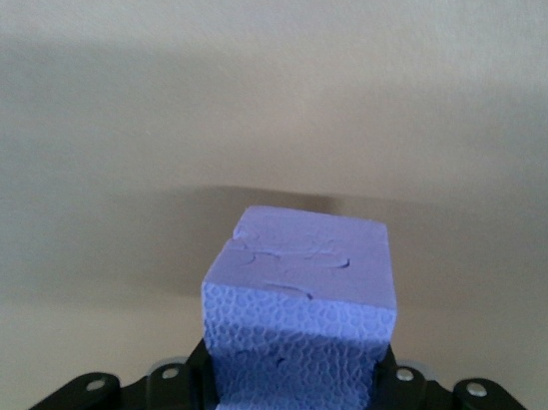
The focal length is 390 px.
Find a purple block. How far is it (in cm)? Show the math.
Pixel: (297, 292)
Opposite edges: (204, 309), (391, 332)
Size in the image = sqrt((391 - 204)**2 + (332 - 309)**2) = 188 px
Actual size ~ 5.6 cm
Depth = focal length * actual size / size in the image = 390 * 5.6 / 188 = 11.6 cm
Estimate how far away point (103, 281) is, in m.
0.224
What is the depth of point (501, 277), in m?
0.231
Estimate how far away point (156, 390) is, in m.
0.105
